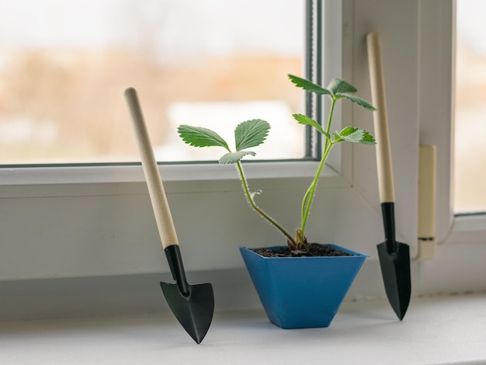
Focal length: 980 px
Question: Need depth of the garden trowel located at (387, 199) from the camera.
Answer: Approximately 77.5 centimetres.

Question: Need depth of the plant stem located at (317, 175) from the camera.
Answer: Approximately 74.1 centimetres.

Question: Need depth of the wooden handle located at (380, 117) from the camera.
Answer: Approximately 79.2 centimetres.

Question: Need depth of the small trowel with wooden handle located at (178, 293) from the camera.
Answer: Approximately 71.3 centimetres.

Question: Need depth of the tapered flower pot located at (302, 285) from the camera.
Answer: Approximately 72.1 centimetres.

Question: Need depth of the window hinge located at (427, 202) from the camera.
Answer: Approximately 84.5 centimetres.

